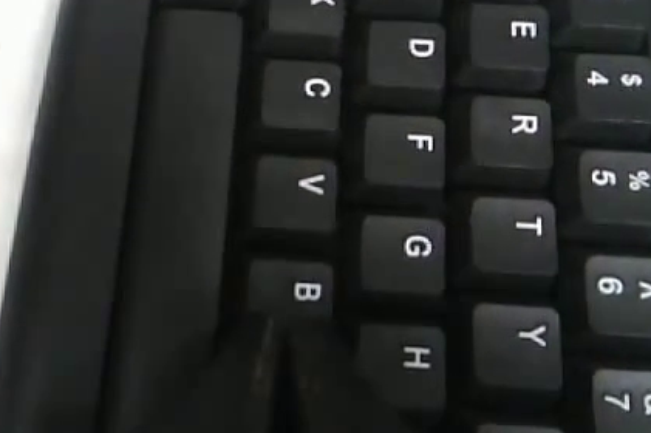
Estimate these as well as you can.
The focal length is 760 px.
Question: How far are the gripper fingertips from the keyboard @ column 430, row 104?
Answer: 61 mm

